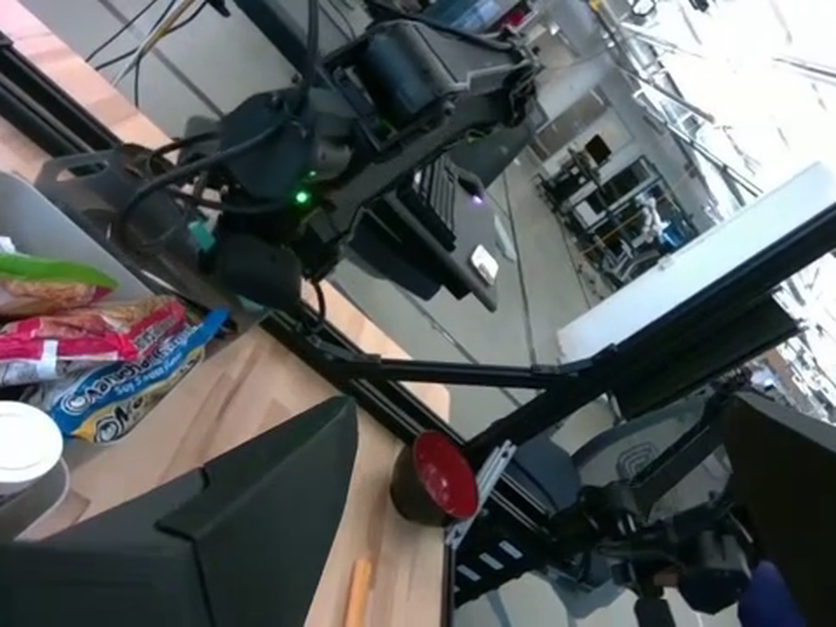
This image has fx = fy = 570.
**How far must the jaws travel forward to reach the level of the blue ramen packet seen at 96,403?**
19.6 cm

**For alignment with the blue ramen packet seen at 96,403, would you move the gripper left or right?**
left

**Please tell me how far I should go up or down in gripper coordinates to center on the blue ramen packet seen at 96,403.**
down: 10.4 cm

